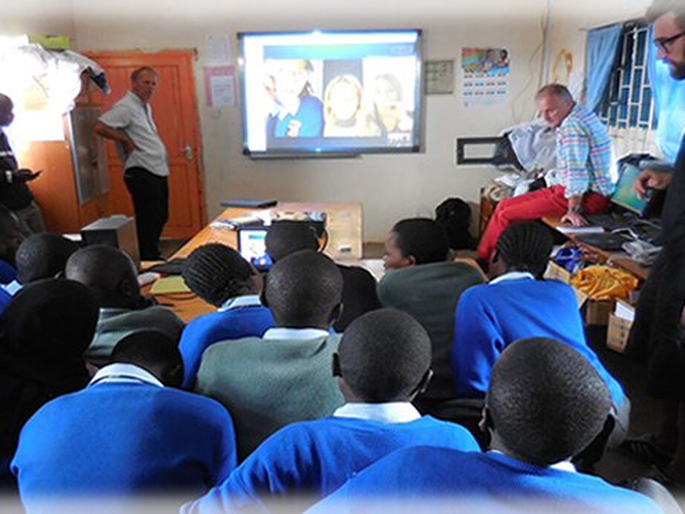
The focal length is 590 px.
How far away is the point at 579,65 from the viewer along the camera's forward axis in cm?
431

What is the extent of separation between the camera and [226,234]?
281cm

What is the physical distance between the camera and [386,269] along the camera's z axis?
6.68 feet

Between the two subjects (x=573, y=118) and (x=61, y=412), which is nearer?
(x=61, y=412)

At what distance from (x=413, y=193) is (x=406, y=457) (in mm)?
4566

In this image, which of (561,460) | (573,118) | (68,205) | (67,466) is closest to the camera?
(561,460)

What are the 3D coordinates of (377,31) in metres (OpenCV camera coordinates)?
(0.28, -1.82, 4.74)

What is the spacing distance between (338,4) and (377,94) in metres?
0.77

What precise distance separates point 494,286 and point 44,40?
12.6 ft

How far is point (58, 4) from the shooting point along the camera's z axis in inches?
183

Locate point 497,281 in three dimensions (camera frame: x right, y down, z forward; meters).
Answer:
(0.41, 0.07, 1.58)

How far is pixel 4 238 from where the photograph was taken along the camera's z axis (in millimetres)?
1911

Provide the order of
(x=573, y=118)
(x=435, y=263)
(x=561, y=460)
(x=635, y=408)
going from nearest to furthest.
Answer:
(x=561, y=460)
(x=435, y=263)
(x=635, y=408)
(x=573, y=118)

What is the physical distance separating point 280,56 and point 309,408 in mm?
4183

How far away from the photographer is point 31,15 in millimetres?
4227

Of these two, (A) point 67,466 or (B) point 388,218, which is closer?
(A) point 67,466

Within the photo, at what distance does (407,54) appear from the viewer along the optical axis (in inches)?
190

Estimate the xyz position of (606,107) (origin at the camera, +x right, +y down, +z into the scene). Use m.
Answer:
(1.76, -1.00, 3.97)

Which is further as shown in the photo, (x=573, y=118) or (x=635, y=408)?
(x=573, y=118)

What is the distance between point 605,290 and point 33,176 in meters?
3.22

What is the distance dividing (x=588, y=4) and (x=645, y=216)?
6.69 feet

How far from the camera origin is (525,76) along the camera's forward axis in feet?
16.1

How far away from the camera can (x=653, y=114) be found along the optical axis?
3.43 meters
